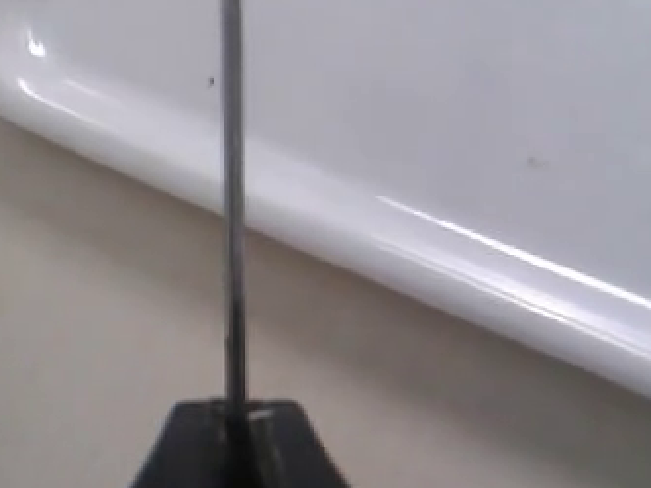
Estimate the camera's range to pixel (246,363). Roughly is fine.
~0.18 meters.
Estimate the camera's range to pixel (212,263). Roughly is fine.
~0.19 meters.
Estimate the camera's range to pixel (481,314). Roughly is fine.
~0.18 meters.
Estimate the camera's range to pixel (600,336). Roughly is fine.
~0.18 meters.
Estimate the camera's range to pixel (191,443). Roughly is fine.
~0.10 meters.
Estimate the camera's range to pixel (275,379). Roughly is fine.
~0.18 meters.
